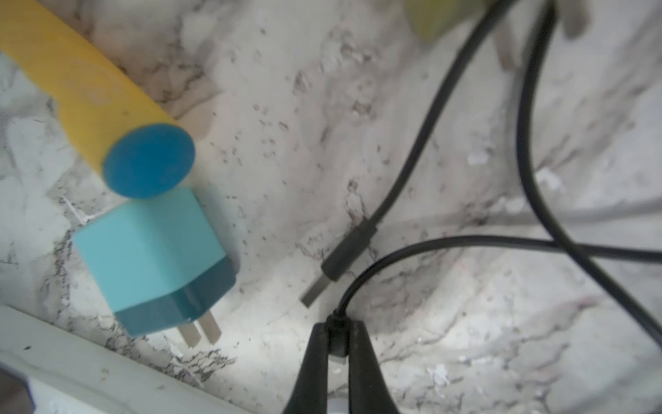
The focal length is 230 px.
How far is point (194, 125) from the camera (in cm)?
9.0
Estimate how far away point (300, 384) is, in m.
0.065
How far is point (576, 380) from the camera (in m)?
0.084
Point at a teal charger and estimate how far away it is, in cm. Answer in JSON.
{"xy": [152, 253], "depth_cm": 7.8}
